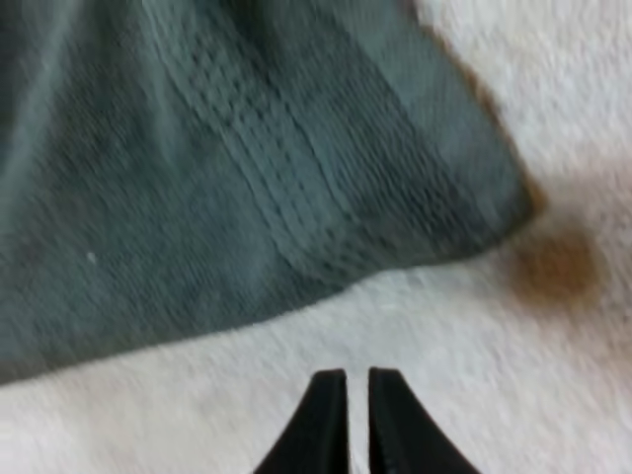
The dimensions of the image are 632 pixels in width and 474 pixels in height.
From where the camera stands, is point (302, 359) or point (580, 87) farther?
point (302, 359)

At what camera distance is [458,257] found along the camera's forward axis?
0.168 meters

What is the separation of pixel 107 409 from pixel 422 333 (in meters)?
0.179

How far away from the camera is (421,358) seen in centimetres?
18.6

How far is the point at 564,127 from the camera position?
0.488ft

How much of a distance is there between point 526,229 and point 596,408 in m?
0.051

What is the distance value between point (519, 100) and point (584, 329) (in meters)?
0.061

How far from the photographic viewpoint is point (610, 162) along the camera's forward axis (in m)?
0.145

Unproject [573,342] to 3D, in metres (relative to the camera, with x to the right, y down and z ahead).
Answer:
(0.066, 0.025, 0.159)

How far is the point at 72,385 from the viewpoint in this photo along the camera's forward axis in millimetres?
304

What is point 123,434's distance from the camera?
28.8cm

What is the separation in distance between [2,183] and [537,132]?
16.2cm

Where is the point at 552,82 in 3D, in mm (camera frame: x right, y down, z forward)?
(56, -40, 148)

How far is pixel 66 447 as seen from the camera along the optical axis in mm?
321

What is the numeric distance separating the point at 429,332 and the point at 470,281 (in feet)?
0.071

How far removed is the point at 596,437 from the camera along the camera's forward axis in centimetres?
16.2

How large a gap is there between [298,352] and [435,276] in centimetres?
6.3

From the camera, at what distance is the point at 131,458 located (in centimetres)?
29.0

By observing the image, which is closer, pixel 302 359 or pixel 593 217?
pixel 593 217

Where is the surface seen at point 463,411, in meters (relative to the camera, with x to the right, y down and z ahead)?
(0.042, 0.050, 0.182)
